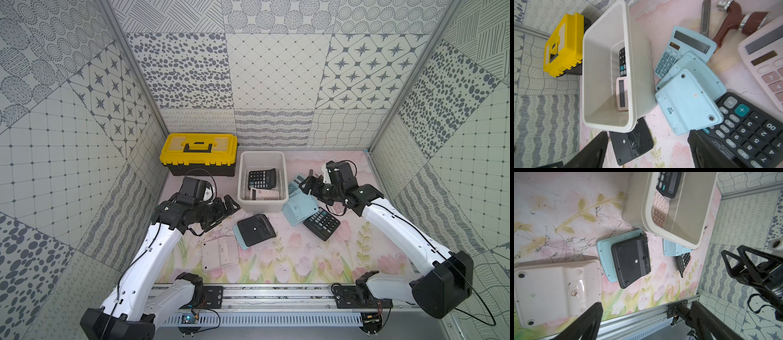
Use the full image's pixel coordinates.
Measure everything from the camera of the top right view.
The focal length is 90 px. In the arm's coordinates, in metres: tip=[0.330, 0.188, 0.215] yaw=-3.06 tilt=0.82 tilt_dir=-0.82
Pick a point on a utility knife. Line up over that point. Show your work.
Utility knife: at (705, 17)
Where the gripper would land: (683, 114)
Offset right in the picture ≈ 0.059 m
Offset up in the picture ≈ 0.227 m
Picture right, in the arm's axes = (cos(yaw), sin(yaw)) = (cos(-3.06), sin(-3.06)) = (-0.997, -0.082)
Picture up, in the arm's axes = (-sin(yaw), cos(yaw)) = (0.082, -0.997)
Move = offset right × picture right + offset up × picture up = 0.059 × (-0.997, -0.082) + 0.227 × (0.082, -0.997) = (-0.040, -0.231) m
Goal = tip + move = (0.330, 0.188) + (-0.040, -0.231) = (0.290, -0.043) m
Distance to move = √((-0.040)² + (-0.231)²) = 0.234 m
Lined up before moving (within 0.02 m)? 0.234 ≥ 0.02, so no
